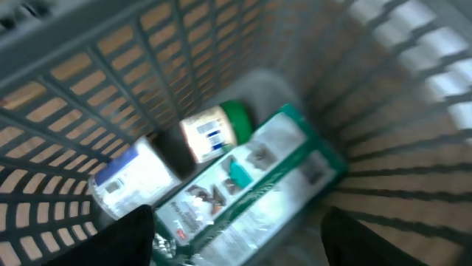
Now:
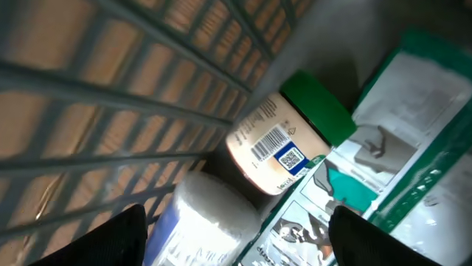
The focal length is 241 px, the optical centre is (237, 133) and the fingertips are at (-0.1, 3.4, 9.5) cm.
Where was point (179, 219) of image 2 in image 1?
[138, 155]
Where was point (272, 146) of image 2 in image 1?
[208, 129]
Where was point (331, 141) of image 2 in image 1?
[239, 138]
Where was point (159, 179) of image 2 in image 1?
[132, 129]
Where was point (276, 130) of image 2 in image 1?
[213, 122]
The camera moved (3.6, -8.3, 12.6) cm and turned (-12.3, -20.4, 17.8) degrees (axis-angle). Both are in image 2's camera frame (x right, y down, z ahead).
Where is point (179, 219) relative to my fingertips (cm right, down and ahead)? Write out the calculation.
Match in image 1: (138, 155)
Lens distortion: small
Without the rotation = (138, 155) rotated by (12.3, 20.4, -17.8) degrees = (231, 118)
Disparity in y = 118 - 219 = -101 px
Pixels from centre = 118 - 133 = -15 px
Depth = (focal length * move down - pixels from centre * move ahead) / disparity = (241 * (-8.3) - (-15) * 12.6) / (-101) = (-2000.3 - (-189)) / (-101) = -1811.3 / (-101) = 17.9 cm
Right of the camera = (x - centre x) * depth / focal length = (179 - 237) * 17.9 / 241 = -4.3 cm
Down from the camera = (y - centre y) * depth / focal length = (219 - 133) * 17.9 / 241 = 6.4 cm
From the fingertips = (right, down, depth) - fingertips = (-4.3, 6.4, 17.9) - (-0.1, 3.4, 9.5) = (-4.2, 3.0, 8.4) cm
Between the fingers? no
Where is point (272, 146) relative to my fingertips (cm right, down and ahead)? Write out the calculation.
Match in image 1: (208, 129)
Lens distortion: small
Without the rotation = (208, 129) rotated by (12.3, 20.4, -17.8) degrees = (286, 72)
Disparity in y = 72 - 146 = -74 px
Pixels from centre = 72 - 133 = -61 px
Depth = (focal length * move down - pixels from centre * move ahead) / disparity = (241 * (-8.3) - (-61) * 12.6) / (-74) = (-2000.3 - (-768.6)) / (-74) = -1231.7 / (-74) = 16.6 cm
Right of the camera = (x - centre x) * depth / focal length = (272 - 237) * 16.6 / 241 = 2.4 cm
Down from the camera = (y - centre y) * depth / focal length = (146 - 133) * 16.6 / 241 = 0.9 cm
From the fingertips = (right, down, depth) - fingertips = (2.4, 0.9, 16.6) - (-0.1, 3.4, 9.5) = (2.5, -2.5, 7.1) cm
Between the fingers? no
